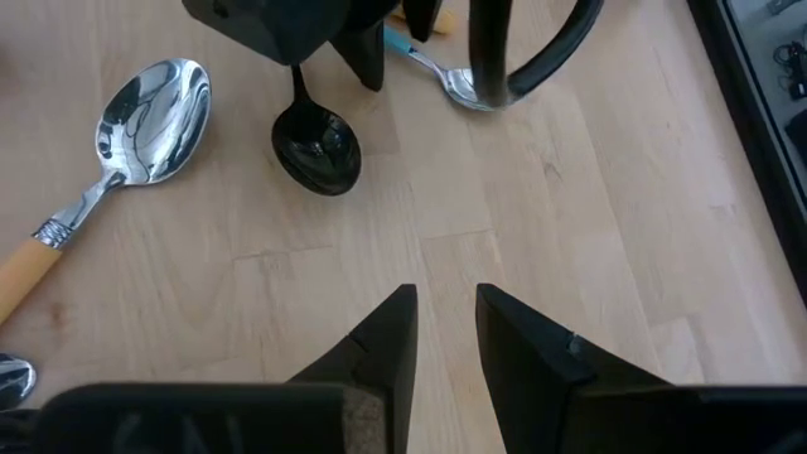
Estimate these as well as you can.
For the jaws to reach the black-bowled spoon seen at (315, 143), they need to travel 5.2 centimeters left, 2.7 centimeters up and 9.3 centimeters forward.
The orange handle seen at (23, 270) is at a depth of 15.5 centimeters.
For the TCP to aim directly at the silver spoon seen at (18, 373), the required in-plane correction is 15.5 centimeters left and 4.8 centimeters down.
With the gripper as reference, the orange handle seen at (23, 270) sits to the left.
The forward offset of the silver spoon seen at (18, 373) from the gripper's fingertips along the gripper's axis is 2.7 centimeters.
